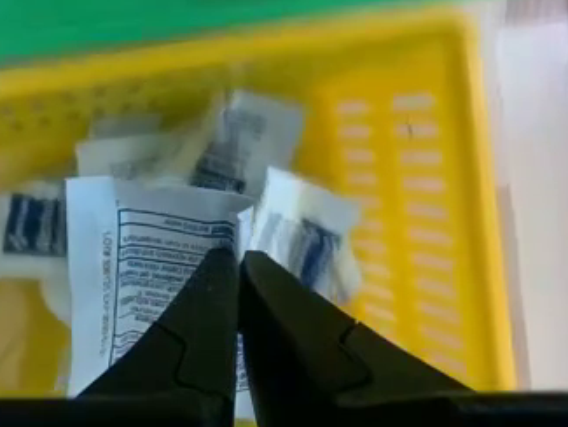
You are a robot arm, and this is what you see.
the point at (360,56) observed depth	14.8 cm
the white packet at (137,266) observed depth	13.3 cm
the point at (450,137) observed depth	14.7 cm
the point at (79,105) observed depth	13.1 cm
the point at (331,219) observed depth	16.8 cm
